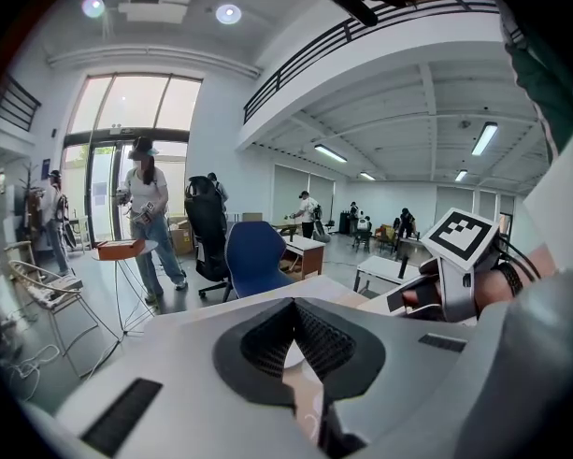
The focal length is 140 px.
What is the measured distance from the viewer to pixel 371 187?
193.60 inches

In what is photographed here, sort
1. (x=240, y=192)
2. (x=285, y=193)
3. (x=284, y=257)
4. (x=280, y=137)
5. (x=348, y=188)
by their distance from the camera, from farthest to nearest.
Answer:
(x=348, y=188) > (x=285, y=193) > (x=240, y=192) > (x=280, y=137) > (x=284, y=257)

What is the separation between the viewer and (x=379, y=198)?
4765 mm

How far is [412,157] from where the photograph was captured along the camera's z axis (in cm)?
273.6

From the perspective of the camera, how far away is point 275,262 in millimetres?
1046

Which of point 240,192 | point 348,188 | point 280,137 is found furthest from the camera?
point 348,188

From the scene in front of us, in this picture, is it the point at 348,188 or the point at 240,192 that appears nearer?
the point at 240,192

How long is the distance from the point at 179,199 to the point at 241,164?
1.765 meters

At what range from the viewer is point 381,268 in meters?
1.026

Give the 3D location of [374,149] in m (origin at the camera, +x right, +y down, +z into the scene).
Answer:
(2.225, -2.063, 2.941)

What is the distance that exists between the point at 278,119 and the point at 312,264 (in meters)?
2.249

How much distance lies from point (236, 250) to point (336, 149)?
3429 millimetres

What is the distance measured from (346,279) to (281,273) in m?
1.686

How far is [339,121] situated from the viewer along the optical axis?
2130 millimetres

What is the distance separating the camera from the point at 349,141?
2860 mm

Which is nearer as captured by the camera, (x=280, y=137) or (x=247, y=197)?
(x=280, y=137)

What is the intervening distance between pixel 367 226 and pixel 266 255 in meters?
3.814

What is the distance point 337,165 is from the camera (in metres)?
4.736

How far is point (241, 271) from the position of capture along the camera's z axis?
0.919 metres

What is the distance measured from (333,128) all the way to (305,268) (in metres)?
2.706

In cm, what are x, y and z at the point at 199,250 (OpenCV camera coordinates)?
(-72.1, 17.0, 106.2)

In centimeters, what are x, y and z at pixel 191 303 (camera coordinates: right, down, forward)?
(-95.1, 73.2, 115.9)

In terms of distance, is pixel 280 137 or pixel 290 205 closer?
pixel 280 137
